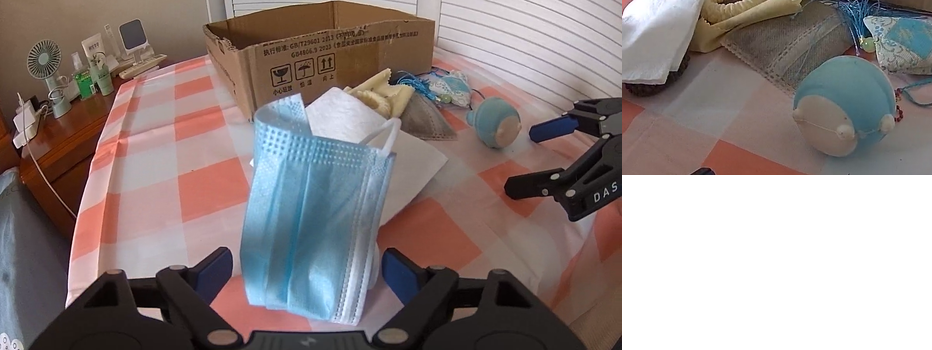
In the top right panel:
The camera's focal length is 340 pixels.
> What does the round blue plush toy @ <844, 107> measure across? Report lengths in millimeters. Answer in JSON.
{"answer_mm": 46}
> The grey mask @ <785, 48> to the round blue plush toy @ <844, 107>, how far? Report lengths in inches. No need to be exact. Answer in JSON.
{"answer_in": 3}
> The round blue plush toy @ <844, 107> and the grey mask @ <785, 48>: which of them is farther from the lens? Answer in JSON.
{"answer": "grey mask"}
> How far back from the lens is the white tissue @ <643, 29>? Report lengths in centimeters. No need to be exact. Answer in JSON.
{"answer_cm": 21}
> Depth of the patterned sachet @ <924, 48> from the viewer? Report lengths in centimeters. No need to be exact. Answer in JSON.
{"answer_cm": 20}
